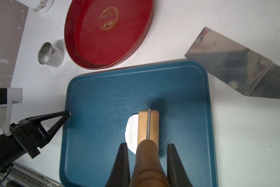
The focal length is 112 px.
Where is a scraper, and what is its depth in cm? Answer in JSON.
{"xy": [238, 66], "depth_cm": 20.7}
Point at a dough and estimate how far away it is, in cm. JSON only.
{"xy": [132, 131], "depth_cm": 22.9}
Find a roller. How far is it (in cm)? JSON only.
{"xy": [143, 124], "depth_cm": 18.5}
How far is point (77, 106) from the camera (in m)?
0.317
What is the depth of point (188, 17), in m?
0.251
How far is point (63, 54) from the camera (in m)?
0.375
